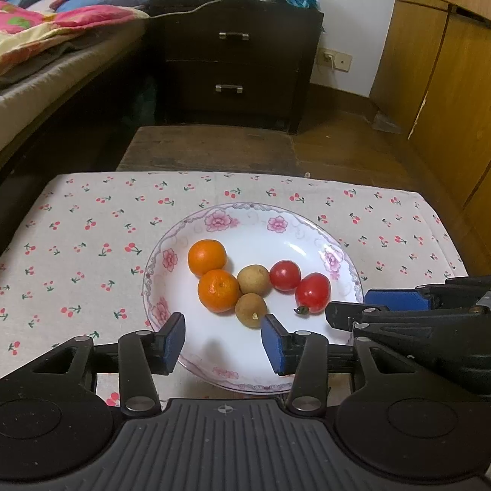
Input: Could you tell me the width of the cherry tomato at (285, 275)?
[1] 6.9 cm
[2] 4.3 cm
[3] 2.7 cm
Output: 3
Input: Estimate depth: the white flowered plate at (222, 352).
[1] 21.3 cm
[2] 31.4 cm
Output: 1
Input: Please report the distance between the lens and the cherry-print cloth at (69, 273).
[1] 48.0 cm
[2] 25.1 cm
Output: 2
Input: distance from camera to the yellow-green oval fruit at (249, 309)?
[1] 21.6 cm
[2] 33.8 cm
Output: 1
